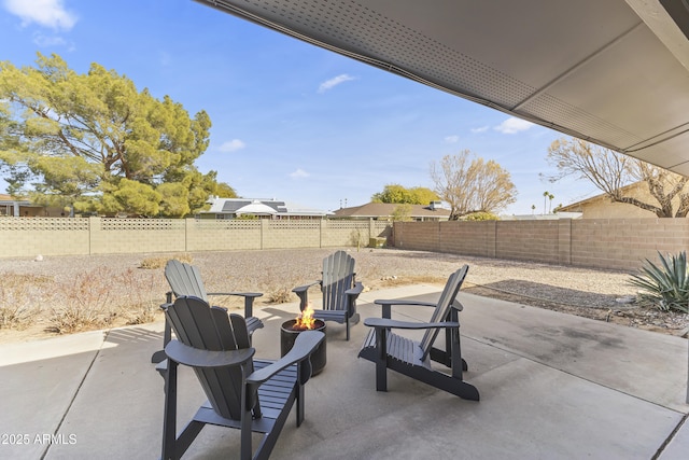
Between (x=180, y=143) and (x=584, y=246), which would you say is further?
(x=180, y=143)

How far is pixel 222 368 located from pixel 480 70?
2858mm

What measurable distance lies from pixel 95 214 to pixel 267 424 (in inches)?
782

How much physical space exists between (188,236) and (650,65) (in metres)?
14.7

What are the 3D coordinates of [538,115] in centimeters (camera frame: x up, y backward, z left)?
(127, -351, -216)

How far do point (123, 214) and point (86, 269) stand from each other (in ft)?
27.3

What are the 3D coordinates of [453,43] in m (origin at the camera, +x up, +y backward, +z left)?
(1.33, -2.27, -0.78)

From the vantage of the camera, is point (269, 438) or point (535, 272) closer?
point (269, 438)

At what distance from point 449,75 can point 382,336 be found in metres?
2.23

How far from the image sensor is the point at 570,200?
50.5 feet

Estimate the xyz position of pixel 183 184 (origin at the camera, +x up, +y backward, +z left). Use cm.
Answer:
(213, -1490, 758)

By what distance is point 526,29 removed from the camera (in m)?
2.10

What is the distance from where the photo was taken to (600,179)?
477 inches

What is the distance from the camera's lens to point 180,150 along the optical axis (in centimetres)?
1512

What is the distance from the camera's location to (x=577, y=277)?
25.8 ft

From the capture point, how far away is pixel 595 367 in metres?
2.75

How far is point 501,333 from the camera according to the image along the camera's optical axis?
11.9ft

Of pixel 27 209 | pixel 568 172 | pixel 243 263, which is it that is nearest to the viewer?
pixel 243 263

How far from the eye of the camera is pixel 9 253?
429 inches

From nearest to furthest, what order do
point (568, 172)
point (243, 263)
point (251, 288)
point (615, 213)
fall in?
1. point (251, 288)
2. point (243, 263)
3. point (568, 172)
4. point (615, 213)

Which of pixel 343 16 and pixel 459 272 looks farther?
pixel 459 272

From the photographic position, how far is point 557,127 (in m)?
3.81

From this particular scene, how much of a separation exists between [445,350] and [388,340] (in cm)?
78
